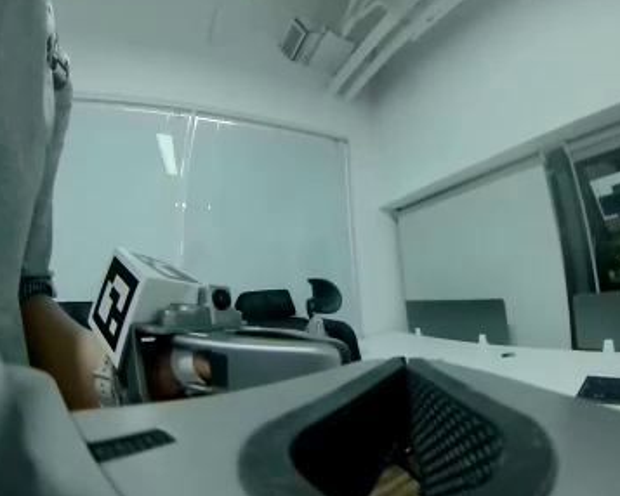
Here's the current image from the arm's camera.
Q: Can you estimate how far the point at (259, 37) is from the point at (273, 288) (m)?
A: 2.05 meters
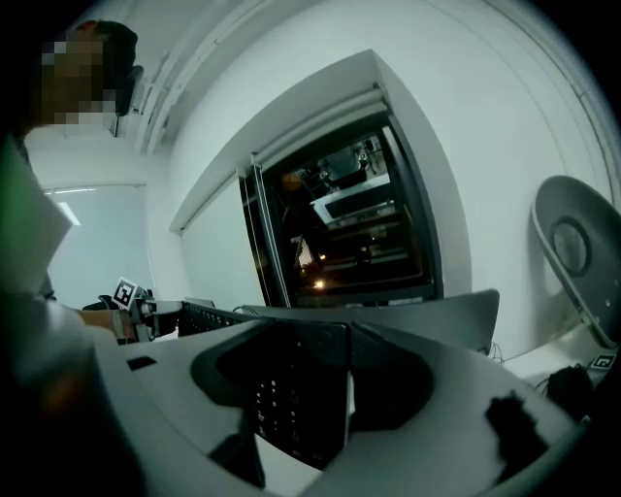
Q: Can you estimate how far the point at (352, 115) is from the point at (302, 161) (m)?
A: 0.35 meters
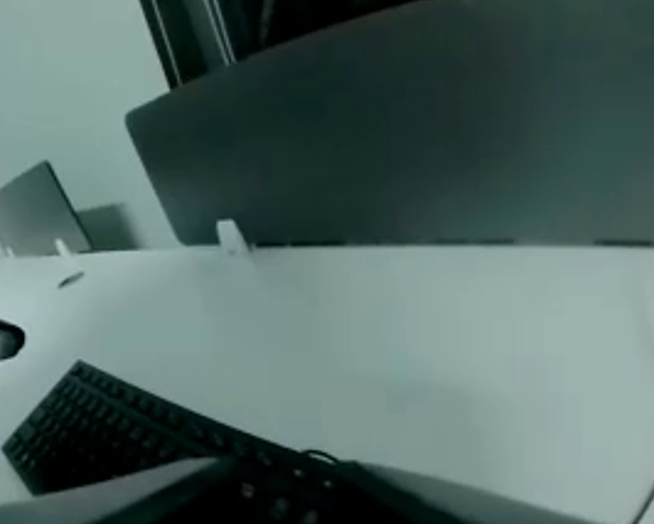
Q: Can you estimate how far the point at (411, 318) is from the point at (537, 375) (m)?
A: 0.12 meters
